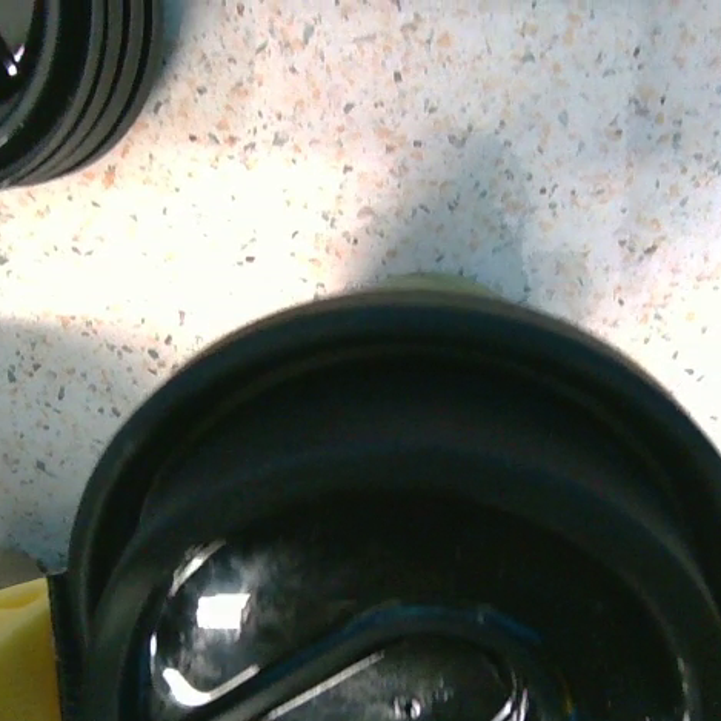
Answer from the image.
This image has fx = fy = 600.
What is the depth value of the black lid? Round it.
=> The camera is 2 inches from the black lid.
Wrist camera view: which way, up or down, to aim the gripper at the black lid?
=> Should be up.
